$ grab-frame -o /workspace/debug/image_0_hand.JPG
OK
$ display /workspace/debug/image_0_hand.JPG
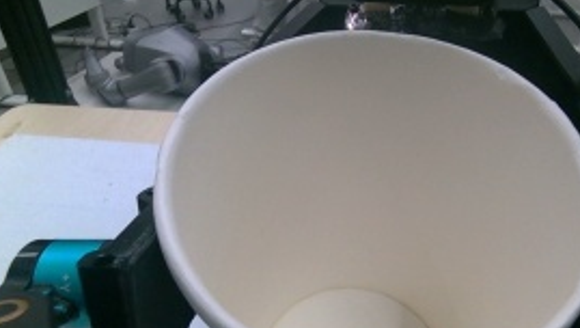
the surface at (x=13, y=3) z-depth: 120.4 cm.
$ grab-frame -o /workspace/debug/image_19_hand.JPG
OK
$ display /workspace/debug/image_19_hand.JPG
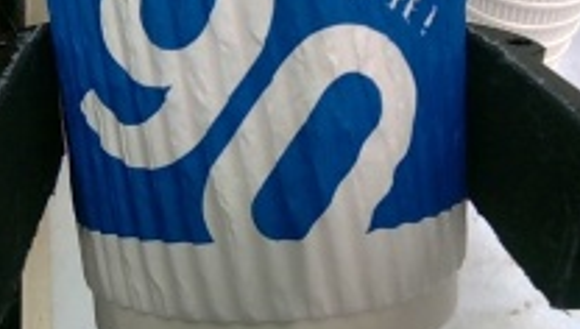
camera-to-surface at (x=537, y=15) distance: 32.2 cm.
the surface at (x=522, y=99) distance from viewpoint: 9.3 cm.
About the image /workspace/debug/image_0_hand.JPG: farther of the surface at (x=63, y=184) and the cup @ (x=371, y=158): The surface at (x=63, y=184).
